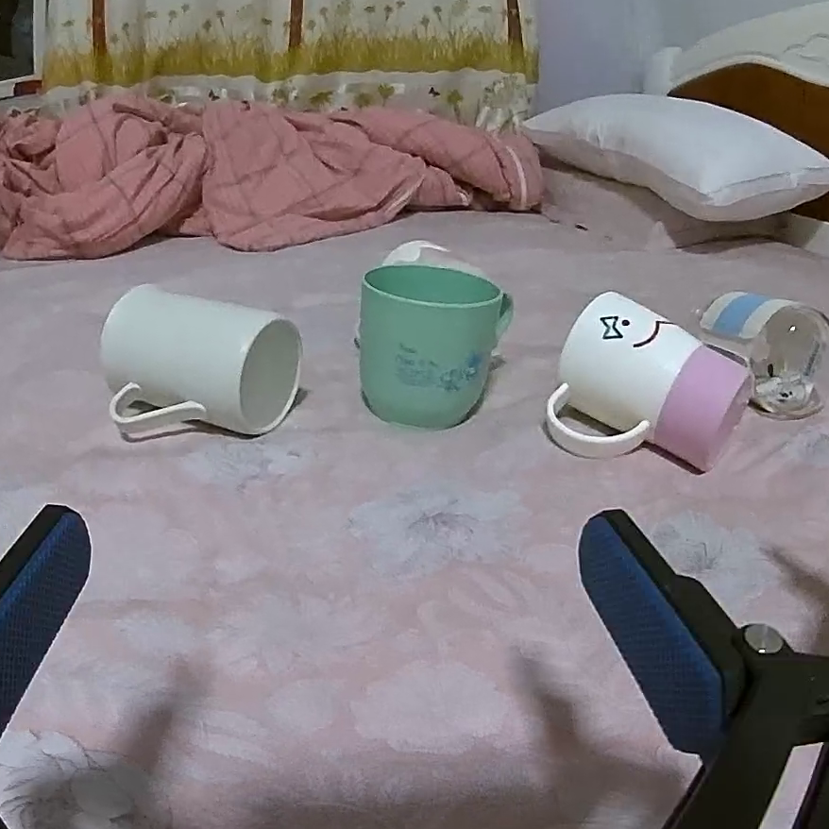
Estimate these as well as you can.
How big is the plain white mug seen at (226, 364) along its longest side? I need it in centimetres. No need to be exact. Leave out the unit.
13
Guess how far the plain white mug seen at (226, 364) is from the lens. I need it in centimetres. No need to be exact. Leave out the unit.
32
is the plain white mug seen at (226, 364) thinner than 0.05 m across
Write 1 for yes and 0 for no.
0
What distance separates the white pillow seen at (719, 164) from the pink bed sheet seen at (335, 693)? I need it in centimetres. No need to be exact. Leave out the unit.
94
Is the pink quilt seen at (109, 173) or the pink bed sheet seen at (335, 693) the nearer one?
pink bed sheet
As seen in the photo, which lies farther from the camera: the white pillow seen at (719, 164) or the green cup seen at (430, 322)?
white pillow
